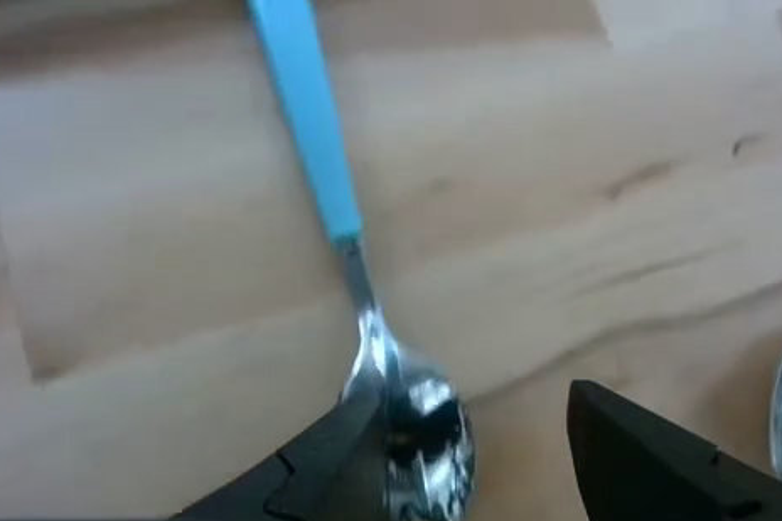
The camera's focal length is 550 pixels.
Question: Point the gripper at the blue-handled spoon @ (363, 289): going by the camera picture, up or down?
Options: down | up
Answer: up

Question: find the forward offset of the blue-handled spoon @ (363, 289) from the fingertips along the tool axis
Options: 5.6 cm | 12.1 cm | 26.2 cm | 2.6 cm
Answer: 2.6 cm

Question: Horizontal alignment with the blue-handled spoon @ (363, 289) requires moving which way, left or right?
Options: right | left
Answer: left

